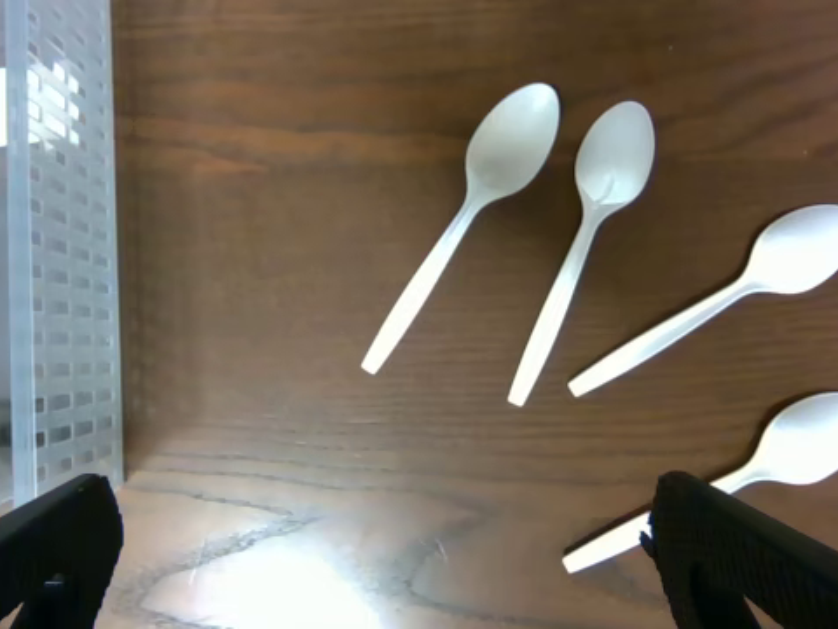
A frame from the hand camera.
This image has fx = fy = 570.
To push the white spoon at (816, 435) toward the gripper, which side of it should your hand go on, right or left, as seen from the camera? Right.
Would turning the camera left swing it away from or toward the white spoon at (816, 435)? Away from.
